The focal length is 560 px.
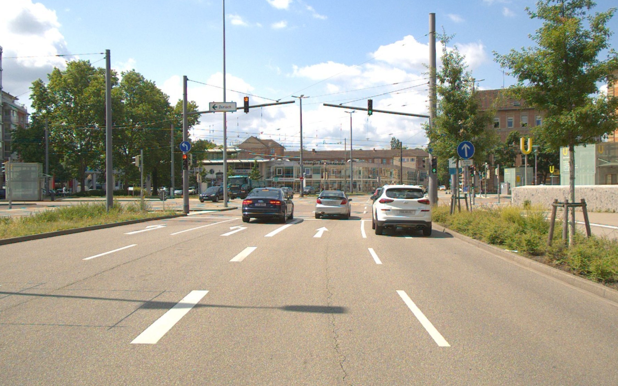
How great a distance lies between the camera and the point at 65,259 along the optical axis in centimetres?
1135

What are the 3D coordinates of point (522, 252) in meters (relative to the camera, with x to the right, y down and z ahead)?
(4.85, 1.28, 12.63)

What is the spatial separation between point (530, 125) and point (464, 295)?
5176 mm

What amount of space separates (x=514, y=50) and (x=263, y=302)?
8.47 metres

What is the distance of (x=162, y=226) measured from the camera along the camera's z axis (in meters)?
21.1

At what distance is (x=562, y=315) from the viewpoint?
698 centimetres

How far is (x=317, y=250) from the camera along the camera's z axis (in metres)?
13.9

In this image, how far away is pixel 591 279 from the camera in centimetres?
894

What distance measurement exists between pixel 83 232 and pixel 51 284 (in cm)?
941

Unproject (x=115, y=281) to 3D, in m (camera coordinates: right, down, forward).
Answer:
(-3.08, 1.34, 8.86)

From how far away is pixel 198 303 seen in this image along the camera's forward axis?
7399 millimetres

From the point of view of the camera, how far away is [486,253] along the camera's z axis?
13561 mm

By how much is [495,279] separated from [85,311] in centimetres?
667

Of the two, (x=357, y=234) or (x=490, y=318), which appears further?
(x=357, y=234)

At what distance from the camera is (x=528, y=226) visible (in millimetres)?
14393

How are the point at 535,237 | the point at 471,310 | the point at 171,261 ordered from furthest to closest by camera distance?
the point at 535,237
the point at 171,261
the point at 471,310

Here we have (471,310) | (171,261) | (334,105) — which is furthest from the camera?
(334,105)

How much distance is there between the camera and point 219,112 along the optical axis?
30.7 meters

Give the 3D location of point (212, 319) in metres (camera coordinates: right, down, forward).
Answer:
(-1.14, 1.42, 6.57)

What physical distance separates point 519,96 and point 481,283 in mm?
4838

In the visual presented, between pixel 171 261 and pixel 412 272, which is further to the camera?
pixel 171 261

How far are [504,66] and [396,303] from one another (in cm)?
676

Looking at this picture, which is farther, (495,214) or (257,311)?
(495,214)
